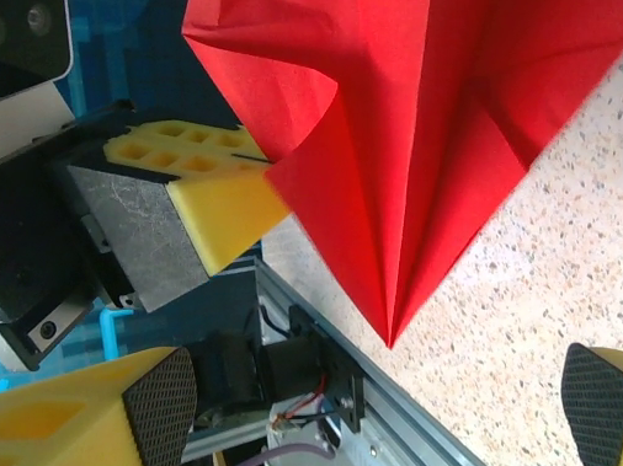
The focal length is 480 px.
To aim at the red paper at (x=323, y=42), where should the TCP go, across and up or down in millimeters? Return JSON. Use signs: + is right and up. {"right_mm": -15, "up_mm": 51}
How far forward must the end effector still travel before its fingertips draw even with the red paper at (x=323, y=42) in millimeters? Return JSON. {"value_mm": 67}
